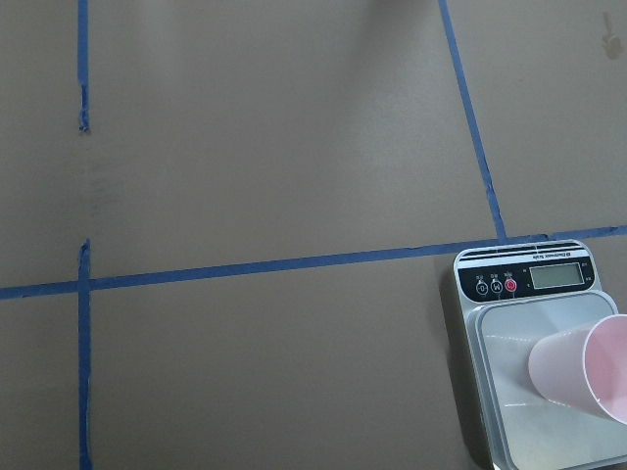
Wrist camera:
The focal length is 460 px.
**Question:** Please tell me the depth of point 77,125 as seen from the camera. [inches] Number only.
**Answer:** 17

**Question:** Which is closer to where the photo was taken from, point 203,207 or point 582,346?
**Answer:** point 582,346

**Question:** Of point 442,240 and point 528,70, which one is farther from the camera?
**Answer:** point 528,70

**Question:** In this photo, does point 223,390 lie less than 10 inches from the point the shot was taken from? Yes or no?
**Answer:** no

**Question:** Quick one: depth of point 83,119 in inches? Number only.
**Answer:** 17

